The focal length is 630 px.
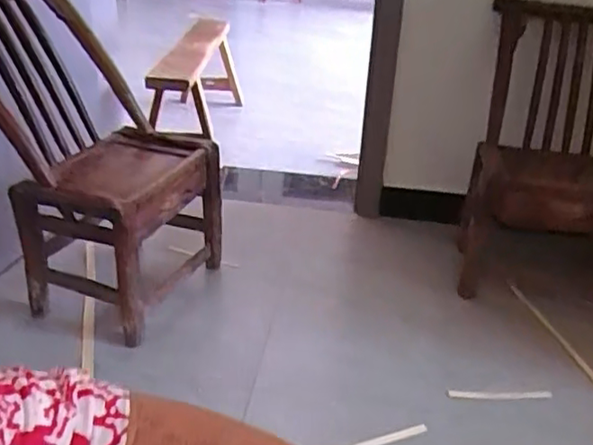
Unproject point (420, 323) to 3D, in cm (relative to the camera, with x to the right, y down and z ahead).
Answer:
(29.4, 23.9, 148.6)

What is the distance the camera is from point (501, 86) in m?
1.473

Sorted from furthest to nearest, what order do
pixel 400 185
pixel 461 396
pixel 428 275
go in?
pixel 400 185 > pixel 428 275 > pixel 461 396

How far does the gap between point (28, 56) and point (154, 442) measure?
1.275 m

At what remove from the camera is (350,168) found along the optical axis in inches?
87.69

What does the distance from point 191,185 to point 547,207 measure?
0.802 metres

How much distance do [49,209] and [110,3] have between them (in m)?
0.852

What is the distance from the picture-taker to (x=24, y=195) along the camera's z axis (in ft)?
4.171

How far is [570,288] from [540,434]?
0.388 m

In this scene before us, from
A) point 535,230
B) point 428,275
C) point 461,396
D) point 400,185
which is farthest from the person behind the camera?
point 400,185

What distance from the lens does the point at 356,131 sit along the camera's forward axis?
7.512 feet

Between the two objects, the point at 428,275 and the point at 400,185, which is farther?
the point at 400,185

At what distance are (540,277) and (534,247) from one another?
7.0 centimetres

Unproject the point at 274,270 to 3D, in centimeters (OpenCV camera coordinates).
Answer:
(-5.5, 11.7, 155.0)

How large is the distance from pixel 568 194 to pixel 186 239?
0.929 metres

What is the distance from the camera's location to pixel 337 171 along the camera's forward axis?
230.2 centimetres

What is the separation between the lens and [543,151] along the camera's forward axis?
153.1 cm

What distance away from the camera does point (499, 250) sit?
1459mm

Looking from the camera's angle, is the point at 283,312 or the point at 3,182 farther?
the point at 283,312

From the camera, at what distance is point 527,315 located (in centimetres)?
145.9

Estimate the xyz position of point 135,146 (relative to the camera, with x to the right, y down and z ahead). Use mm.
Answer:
(-386, -181, 1533)

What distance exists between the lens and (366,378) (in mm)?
1425
